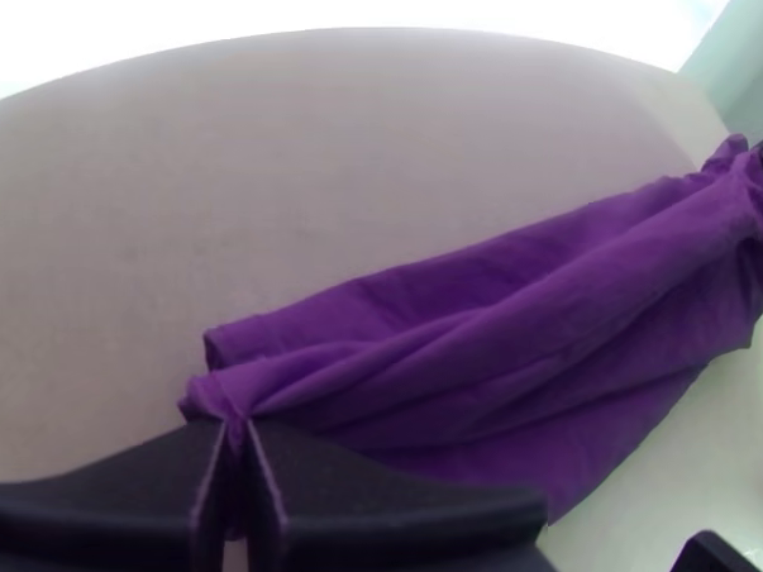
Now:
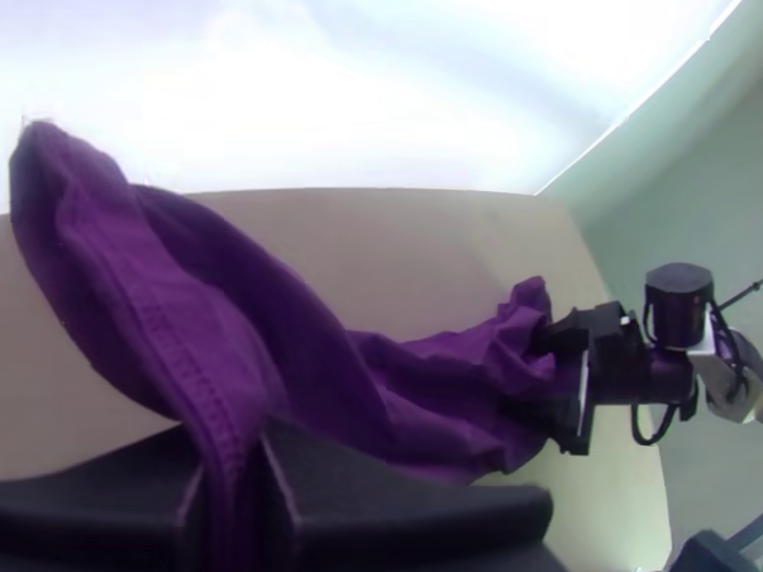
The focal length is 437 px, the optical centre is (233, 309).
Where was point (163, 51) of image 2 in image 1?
out of view
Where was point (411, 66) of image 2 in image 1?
out of view
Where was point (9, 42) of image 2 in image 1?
out of view
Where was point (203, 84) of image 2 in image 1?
out of view
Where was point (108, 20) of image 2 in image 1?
out of view
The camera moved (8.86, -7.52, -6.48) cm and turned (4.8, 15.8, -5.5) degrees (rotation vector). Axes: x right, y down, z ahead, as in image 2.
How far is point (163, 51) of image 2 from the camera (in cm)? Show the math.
In image 1: out of view, so can't triangulate
Depth ≈ 34.7 cm
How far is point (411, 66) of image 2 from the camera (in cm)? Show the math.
In image 1: out of view, so can't triangulate
Depth ≈ 43.8 cm
